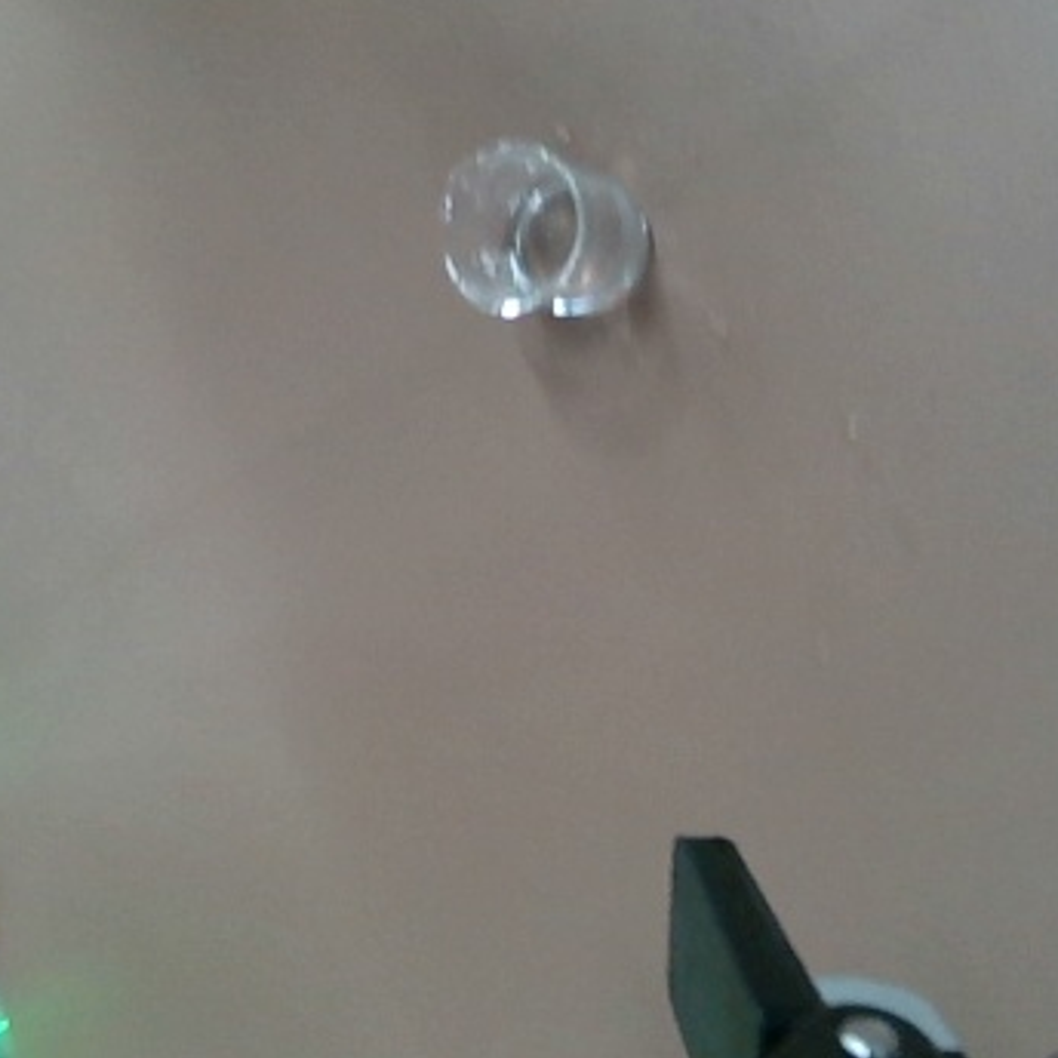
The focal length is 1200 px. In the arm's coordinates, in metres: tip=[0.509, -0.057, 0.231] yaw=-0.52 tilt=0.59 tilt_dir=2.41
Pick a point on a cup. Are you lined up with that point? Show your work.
Cup: pixel (542, 235)
Spot straight below the gripper: (793, 618)
Offset right in the image ~ -0.081 m
Offset up in the image ~ 0.124 m
Image right, in the arm's axes = (cos(yaw), sin(yaw)) = (cos(-0.52), sin(-0.52)) = (0.868, -0.497)
Image up, in the arm's axes = (-sin(yaw), cos(yaw)) = (0.497, 0.868)
Move = offset right * image right + offset up * image up = -0.081 * (0.868, -0.497) + 0.124 * (0.497, 0.868) = (-0.009, 0.148) m
Goal = tip + move = (0.509, -0.057) + (-0.009, 0.148) = (0.500, 0.091) m
Length of the move = sqrt((-0.009)**2 + 0.148**2) = 0.148 m
Lined up (within 0.02 m)? 0.148 >= 0.02, so no
